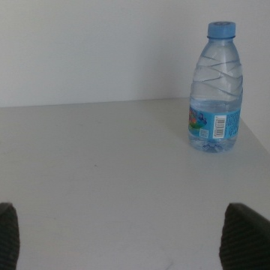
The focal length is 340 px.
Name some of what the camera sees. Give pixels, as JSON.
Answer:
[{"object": "water bottle", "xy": [216, 90]}]

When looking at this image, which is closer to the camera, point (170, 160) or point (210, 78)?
point (210, 78)

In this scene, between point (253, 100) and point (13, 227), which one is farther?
point (253, 100)

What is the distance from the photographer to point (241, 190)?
409 millimetres

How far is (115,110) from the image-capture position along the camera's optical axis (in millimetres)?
614

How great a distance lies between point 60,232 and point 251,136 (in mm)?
323

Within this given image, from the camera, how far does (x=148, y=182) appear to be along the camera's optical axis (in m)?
0.42

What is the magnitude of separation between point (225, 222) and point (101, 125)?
0.46 metres

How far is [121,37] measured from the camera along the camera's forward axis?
1.927ft

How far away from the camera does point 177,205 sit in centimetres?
38.6

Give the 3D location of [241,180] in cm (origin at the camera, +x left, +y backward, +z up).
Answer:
(-12.8, -42.8, -5.5)

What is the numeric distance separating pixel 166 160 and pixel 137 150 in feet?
0.16

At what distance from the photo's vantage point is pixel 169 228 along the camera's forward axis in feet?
1.16

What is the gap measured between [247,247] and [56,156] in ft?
1.31

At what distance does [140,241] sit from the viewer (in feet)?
1.10

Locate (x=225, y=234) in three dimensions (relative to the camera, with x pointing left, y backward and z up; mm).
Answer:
(-30, -119, -34)

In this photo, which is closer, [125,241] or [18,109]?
[125,241]

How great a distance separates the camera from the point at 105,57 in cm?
60.3
